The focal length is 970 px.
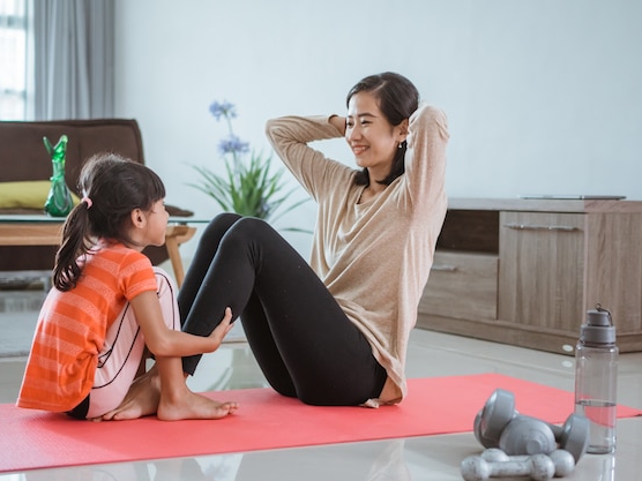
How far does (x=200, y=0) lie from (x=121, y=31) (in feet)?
4.11

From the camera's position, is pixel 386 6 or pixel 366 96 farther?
pixel 386 6

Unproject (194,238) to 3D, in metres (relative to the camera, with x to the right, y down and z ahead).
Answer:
(-0.93, -0.02, 7.07)

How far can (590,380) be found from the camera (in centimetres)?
186

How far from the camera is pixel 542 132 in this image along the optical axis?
3997 millimetres

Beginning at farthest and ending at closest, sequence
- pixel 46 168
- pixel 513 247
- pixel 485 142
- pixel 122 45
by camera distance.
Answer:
pixel 122 45 → pixel 46 168 → pixel 485 142 → pixel 513 247

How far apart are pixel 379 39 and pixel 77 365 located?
3434 millimetres

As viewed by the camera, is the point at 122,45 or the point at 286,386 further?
the point at 122,45

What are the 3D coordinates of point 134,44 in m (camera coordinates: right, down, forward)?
(-1.49, -1.57, 7.70)

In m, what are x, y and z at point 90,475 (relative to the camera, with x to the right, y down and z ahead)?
(-0.38, 0.39, 1.59)

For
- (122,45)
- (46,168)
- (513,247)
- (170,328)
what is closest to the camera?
(170,328)

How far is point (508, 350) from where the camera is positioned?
3.44 m

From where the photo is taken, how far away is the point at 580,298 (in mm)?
3299

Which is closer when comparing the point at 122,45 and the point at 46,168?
the point at 46,168

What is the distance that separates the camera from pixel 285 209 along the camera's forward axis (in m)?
5.92

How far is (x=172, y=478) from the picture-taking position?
159 centimetres

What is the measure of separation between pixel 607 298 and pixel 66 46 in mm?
5540

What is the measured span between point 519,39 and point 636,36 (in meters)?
0.63

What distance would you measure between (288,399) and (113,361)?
52 centimetres

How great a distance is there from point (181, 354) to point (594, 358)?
796mm

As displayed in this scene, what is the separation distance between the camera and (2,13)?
7.41 meters

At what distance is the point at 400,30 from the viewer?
189 inches

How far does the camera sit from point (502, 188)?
421 centimetres
